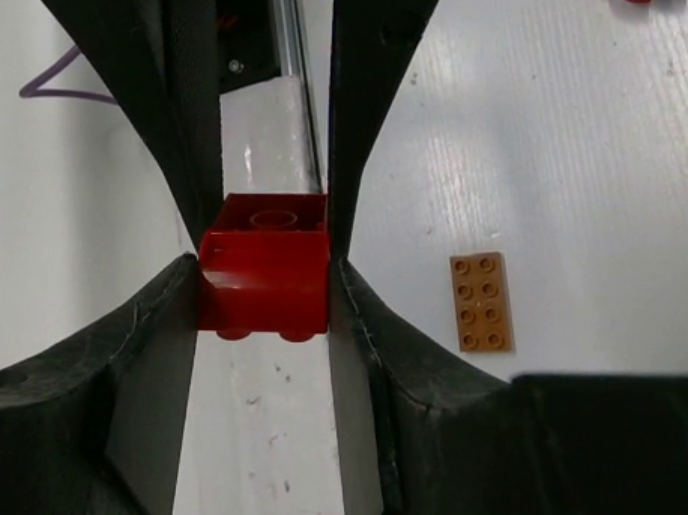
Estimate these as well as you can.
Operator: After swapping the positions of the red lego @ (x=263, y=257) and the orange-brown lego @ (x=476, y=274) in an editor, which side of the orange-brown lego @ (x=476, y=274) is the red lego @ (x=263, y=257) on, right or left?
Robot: right
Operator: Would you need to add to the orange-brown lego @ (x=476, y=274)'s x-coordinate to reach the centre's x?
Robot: no
